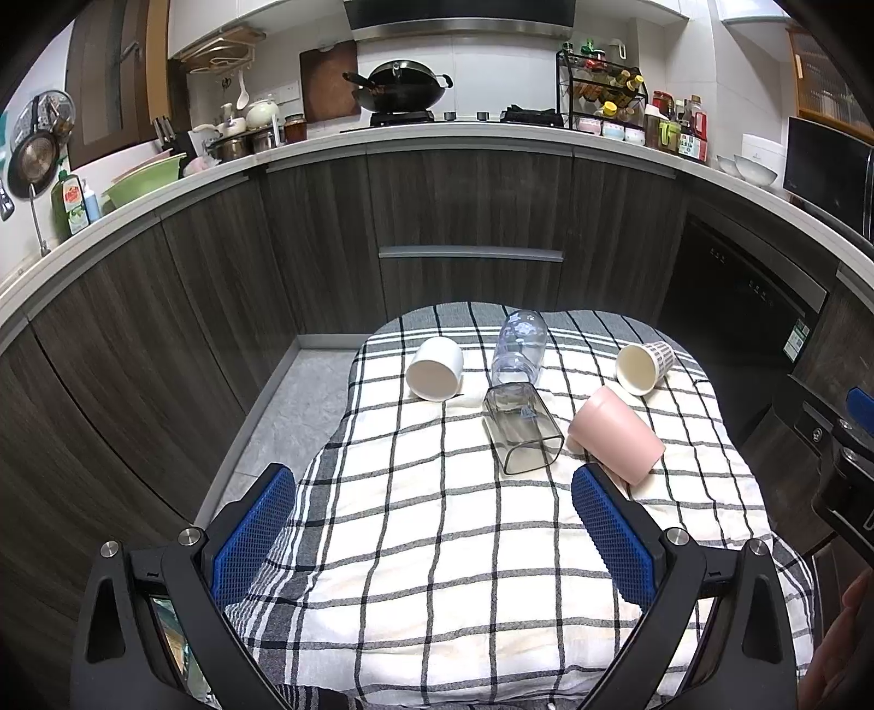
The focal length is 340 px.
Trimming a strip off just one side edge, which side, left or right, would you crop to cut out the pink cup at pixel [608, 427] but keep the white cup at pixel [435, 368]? right
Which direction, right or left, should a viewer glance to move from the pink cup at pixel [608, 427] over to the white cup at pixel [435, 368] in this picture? left
